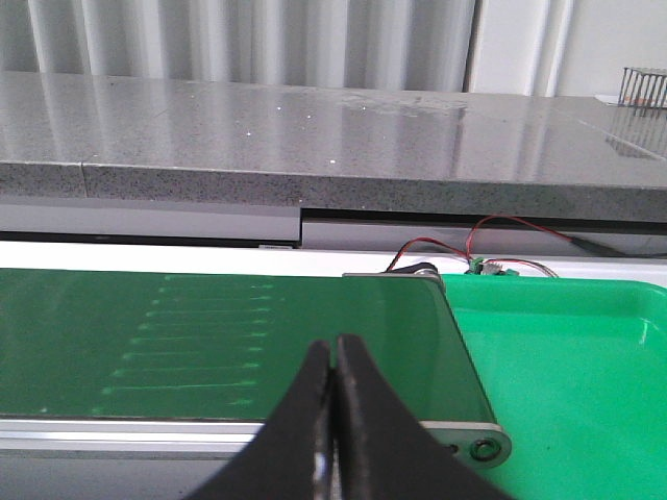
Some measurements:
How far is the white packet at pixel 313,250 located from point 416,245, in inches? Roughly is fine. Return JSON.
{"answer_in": null}
Find the real distance, not the image one, between point 338,342 and the belt at pixel 208,344. (in inches) Roughly is fine. Return JSON.
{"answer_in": 9}
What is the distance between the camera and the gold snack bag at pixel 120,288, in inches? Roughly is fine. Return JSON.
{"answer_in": null}
Out of the green tray at pixel 563,366 and point 296,255, which one is the farther away? Return JSON.
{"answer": "point 296,255"}
Assess if point 283,32 is at a larger distance from the camera than point 353,361. Return JSON.
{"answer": true}
